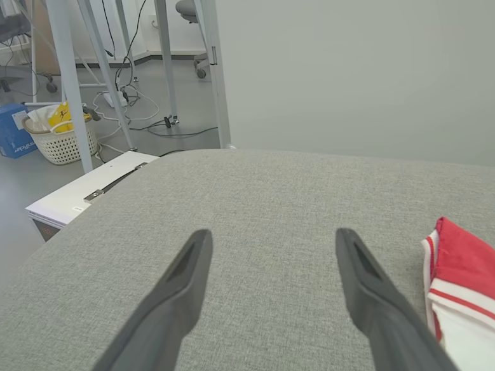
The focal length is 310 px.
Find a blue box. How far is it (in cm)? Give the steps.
Position in the image: (6, 118)
Edges: (2, 106), (19, 156)
Apparent span = √((19 - 2)² + (156 - 106)²) = 53 px
Physical span ≈ 22.9 cm
Distance from the camera = focal length · physical span / apparent span = 310 · 22.9 / 53 = 133.9 cm
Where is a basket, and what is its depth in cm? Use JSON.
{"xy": [56, 145], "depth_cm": 127.7}
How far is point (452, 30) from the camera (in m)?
0.484
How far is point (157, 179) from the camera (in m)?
0.407
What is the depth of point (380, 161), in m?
0.404
